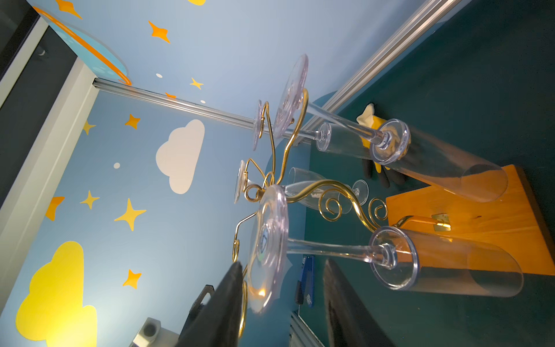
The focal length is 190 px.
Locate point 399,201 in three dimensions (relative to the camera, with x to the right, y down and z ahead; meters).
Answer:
(0.248, 0.085, 0.401)

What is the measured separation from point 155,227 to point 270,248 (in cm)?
82.0

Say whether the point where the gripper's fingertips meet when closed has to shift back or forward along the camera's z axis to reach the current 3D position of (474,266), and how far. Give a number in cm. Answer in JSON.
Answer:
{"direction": "forward", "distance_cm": 7.6}

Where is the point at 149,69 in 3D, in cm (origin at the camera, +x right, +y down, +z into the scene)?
(-45.6, -29.2, 68.4)

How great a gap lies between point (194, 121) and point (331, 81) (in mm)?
618

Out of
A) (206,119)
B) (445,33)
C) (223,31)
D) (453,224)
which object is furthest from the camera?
(206,119)

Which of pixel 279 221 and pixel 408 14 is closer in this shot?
pixel 279 221

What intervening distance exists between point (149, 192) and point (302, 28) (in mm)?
767

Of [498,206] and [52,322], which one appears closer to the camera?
[498,206]

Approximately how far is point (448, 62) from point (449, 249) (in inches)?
14.81

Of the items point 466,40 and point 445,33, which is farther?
point 445,33

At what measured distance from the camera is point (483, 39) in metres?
0.327

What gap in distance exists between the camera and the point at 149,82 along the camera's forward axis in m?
0.760

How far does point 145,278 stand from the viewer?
0.700 m

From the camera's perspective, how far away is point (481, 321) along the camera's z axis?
0.267 metres

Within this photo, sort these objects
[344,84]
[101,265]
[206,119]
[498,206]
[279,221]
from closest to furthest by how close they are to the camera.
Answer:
[279,221] < [498,206] < [344,84] < [101,265] < [206,119]

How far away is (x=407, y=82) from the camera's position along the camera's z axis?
1.515 ft

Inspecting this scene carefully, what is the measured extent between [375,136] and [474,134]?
9.89 inches

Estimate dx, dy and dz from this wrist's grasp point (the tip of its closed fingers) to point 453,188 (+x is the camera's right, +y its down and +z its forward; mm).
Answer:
(194, -19, 121)

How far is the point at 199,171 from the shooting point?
839 millimetres

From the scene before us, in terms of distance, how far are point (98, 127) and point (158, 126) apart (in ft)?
0.686

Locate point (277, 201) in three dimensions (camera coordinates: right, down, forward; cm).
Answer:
(-0.1, 2.4, 11.7)

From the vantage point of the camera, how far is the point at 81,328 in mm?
623

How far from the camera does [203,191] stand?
0.825 metres

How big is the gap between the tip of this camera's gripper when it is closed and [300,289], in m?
0.698

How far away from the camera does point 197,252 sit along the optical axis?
76.6cm

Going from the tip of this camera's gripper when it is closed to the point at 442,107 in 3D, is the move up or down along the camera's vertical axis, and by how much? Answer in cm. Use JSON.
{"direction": "up", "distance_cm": 14.0}
